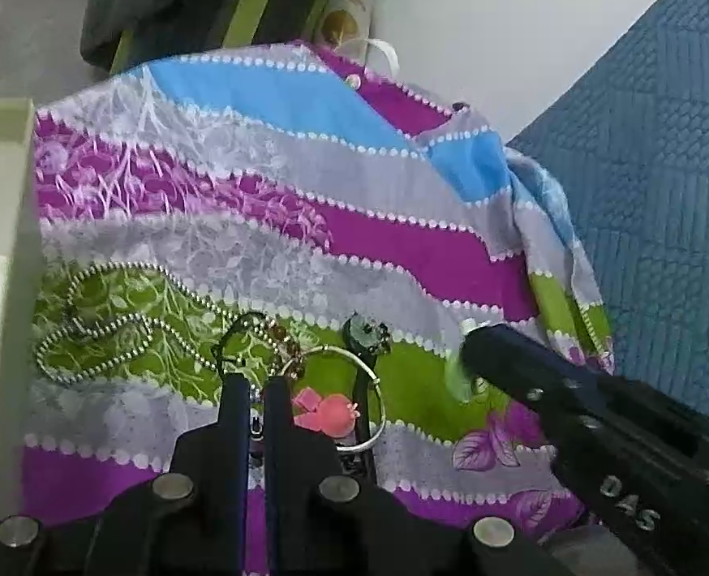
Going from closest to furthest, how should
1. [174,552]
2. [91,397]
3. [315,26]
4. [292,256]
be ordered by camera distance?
[174,552] → [91,397] → [292,256] → [315,26]

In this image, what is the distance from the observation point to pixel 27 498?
16.9 centimetres

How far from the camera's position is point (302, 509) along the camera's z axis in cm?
7.8

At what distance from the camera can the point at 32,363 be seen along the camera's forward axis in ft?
0.66

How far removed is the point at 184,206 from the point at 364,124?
179 millimetres

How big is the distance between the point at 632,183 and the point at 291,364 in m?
0.33

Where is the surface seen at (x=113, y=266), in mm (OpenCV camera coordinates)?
(-125, -10, 240)

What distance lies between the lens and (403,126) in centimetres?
47.4

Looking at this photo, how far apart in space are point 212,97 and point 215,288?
16.3cm

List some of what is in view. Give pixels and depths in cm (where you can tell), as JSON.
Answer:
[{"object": "black cord bracelet", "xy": [243, 343]}, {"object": "dark brooch", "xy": [364, 333], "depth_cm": 31.0}, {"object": "pink charm", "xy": [330, 410], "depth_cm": 26.8}, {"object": "striped cloth", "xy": [306, 215], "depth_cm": 32.6}, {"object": "bead chain", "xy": [101, 329]}, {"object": "open pale box", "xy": [19, 233]}]

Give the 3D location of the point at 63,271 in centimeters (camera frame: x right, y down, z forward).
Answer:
(-15.0, -0.7, 22.9)

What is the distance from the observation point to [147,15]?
2.209 feet

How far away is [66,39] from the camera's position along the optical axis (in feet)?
2.94

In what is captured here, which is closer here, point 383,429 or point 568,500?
point 383,429

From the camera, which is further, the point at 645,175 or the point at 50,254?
the point at 645,175

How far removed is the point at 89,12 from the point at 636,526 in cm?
100.5

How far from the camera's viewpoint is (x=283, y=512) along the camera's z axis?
7.6cm

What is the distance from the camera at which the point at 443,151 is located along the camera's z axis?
44.6cm
